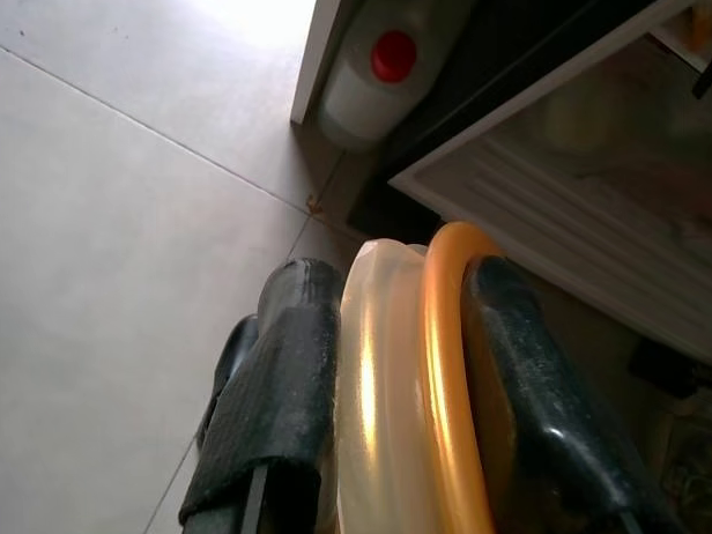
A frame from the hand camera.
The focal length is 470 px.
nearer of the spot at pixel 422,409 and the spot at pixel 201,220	The spot at pixel 422,409
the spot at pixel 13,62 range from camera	0.588 meters
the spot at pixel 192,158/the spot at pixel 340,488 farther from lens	The spot at pixel 192,158
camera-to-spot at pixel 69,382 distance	0.595 meters
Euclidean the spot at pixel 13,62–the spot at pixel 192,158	0.240 meters
